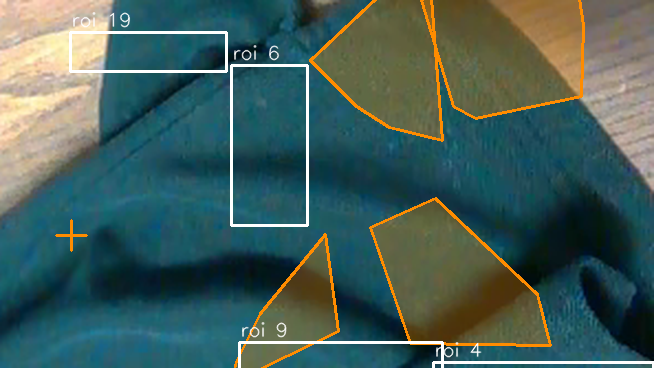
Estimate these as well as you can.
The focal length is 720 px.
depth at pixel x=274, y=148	22.5cm
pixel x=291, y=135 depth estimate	22.3cm
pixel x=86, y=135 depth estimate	24.2cm
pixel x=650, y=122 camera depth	20.4cm
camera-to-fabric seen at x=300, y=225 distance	22.4cm
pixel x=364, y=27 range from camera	21.7cm
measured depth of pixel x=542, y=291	20.4cm
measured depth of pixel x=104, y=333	23.8cm
